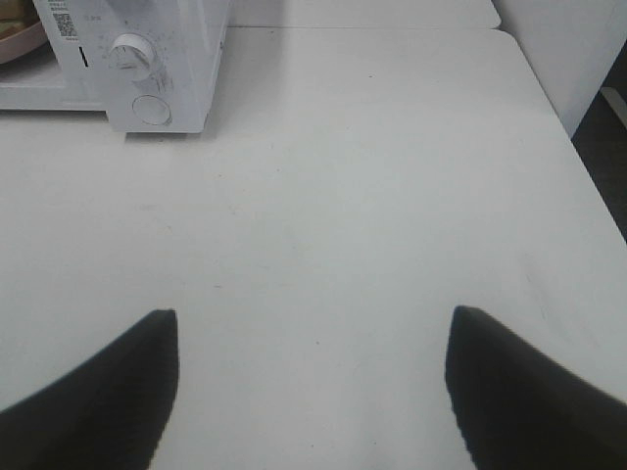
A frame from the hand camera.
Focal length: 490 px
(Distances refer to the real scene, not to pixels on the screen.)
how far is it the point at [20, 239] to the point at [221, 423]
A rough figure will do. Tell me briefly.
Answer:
Roughly 25 centimeters.
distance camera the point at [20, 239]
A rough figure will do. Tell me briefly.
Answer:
Roughly 44 centimeters from the viewpoint.
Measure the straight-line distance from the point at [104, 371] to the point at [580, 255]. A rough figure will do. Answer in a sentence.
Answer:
They're about 45 centimeters apart.
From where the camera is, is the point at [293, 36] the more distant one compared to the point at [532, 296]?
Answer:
Yes
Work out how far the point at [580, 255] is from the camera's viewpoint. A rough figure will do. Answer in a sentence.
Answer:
The point at [580, 255] sits about 44 centimeters away.
